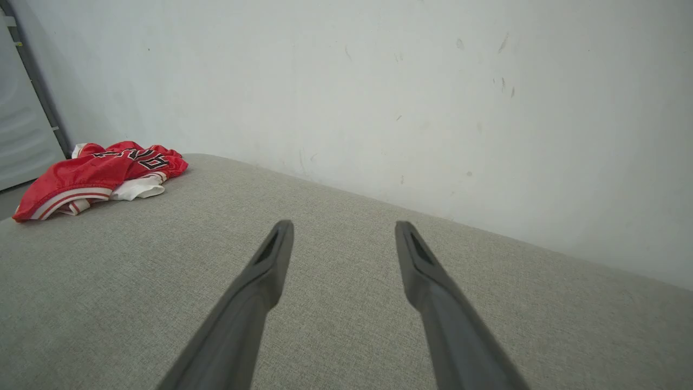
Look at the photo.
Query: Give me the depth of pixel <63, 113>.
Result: The distance between the lens and pixel <63, 113> is 1220 millimeters.
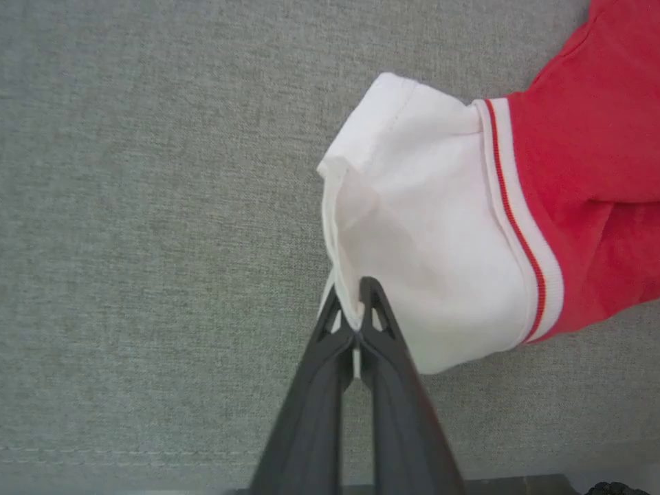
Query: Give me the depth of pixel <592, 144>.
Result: The distance between the lens and pixel <592, 144> is 145 millimeters.
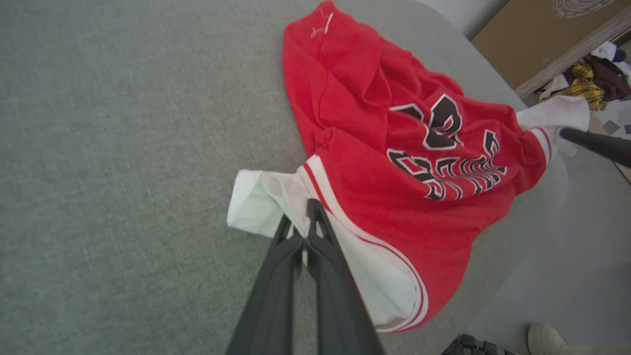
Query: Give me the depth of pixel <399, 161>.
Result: The distance between the lens and pixel <399, 161> is 210 millimeters.
